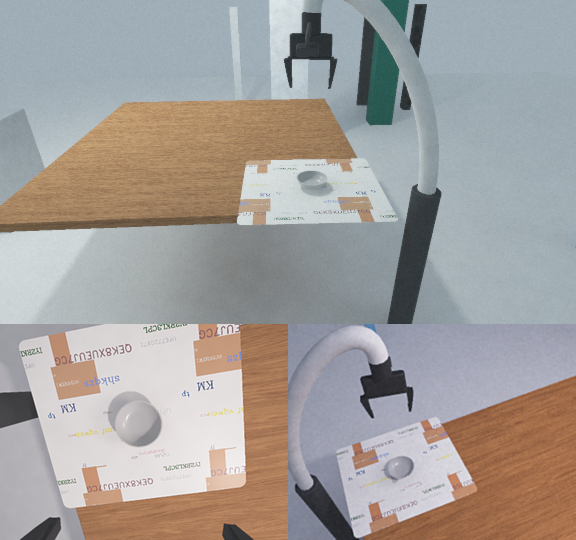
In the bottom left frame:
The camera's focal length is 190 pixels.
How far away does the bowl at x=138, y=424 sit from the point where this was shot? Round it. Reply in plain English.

About 44 cm.

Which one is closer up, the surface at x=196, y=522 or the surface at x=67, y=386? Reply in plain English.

Closer: the surface at x=67, y=386

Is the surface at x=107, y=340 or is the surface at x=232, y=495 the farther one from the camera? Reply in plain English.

My answer is the surface at x=232, y=495.

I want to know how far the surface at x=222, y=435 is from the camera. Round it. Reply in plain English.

45 cm from the camera.

